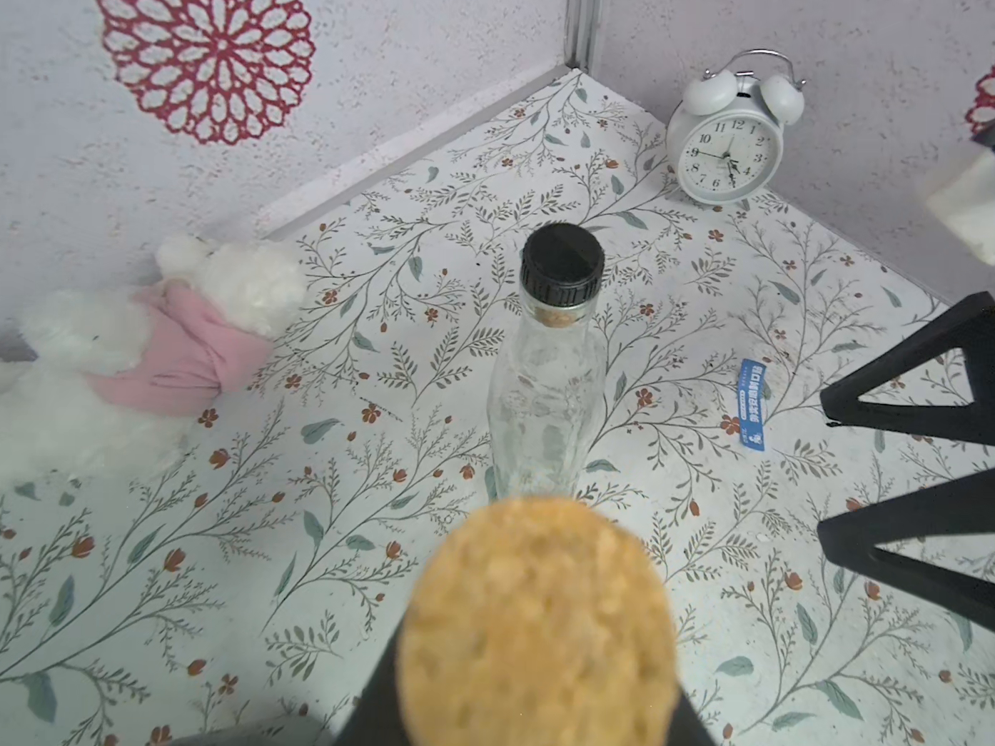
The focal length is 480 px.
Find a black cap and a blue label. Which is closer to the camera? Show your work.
Black cap: at (562, 253), depth: about 16.1 cm
Blue label: at (753, 372), depth: about 42.7 cm
Compare the depths: 16.1 < 42.7
Answer: black cap
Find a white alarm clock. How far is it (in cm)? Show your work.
Pixel: (724, 133)
Edges: (682, 100), (782, 146)
Apparent span = sqrt((782 - 682)^2 + (146 - 100)^2) = 110 px
Real span: about 11.0 cm
Distance from the camera = focal length * real span / apparent span = 480 * 11.0 / 110 = 48.0 cm
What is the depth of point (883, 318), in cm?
46.2
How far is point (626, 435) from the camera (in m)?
0.40
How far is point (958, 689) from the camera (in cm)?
31.7
